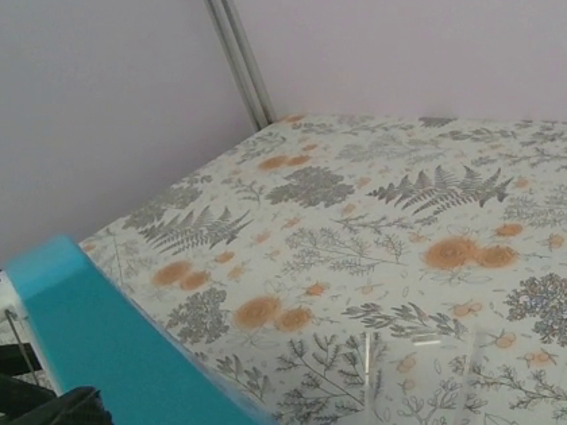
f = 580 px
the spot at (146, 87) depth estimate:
86.3 cm
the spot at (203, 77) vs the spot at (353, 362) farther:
the spot at (203, 77)
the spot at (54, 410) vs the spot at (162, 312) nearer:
the spot at (54, 410)
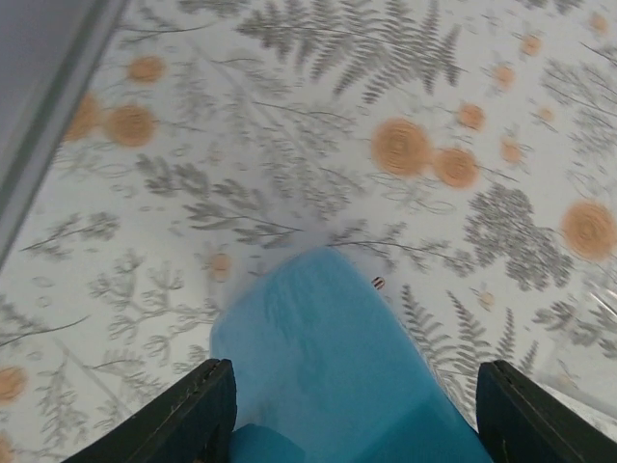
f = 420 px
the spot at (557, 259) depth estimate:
27.1 cm
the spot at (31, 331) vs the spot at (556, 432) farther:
the spot at (31, 331)
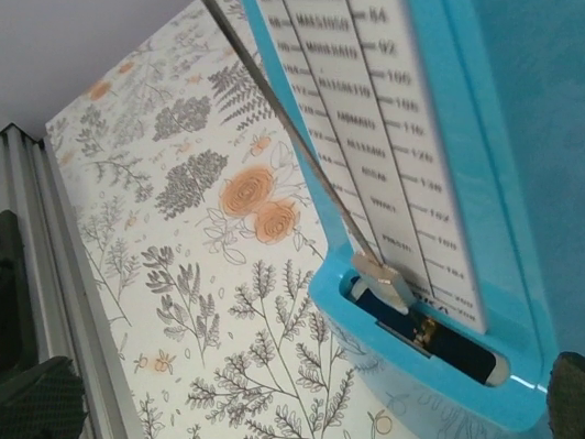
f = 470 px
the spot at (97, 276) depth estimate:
33.5 cm
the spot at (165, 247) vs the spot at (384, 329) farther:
the spot at (165, 247)
